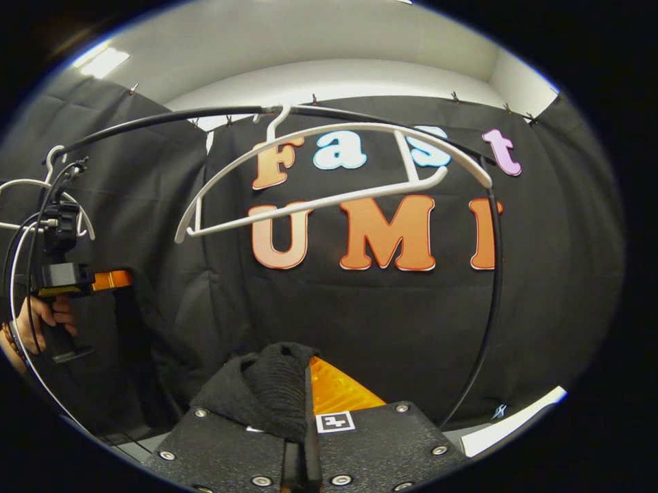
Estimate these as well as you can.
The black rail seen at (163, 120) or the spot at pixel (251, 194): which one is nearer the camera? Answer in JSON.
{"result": "black rail seen at (163, 120)"}
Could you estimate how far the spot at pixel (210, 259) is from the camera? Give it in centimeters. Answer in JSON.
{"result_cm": 94.1}
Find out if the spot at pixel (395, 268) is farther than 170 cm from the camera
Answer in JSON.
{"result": false}
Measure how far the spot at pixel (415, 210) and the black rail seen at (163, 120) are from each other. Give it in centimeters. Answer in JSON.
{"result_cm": 79.7}
